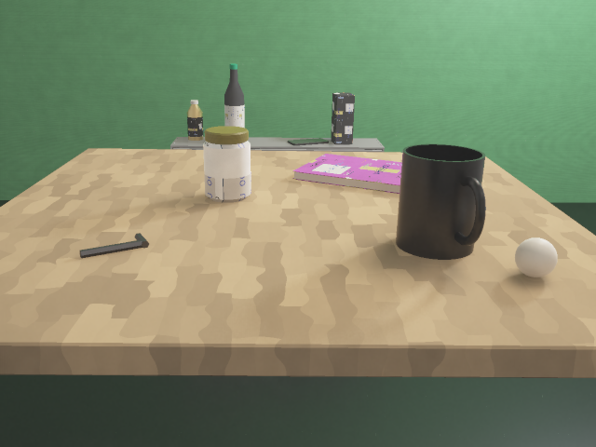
Prompt: what is distance of the book to the camera
[mm] Digits only.
Response: 919

Prompt: Planning a pinch grasp on the jar: how wide is it in mm? Digits only.
Response: 62

Prompt: How far is it from the book @ 352,172 over to the mug @ 440,201 in mm? Digits only.
Response: 323

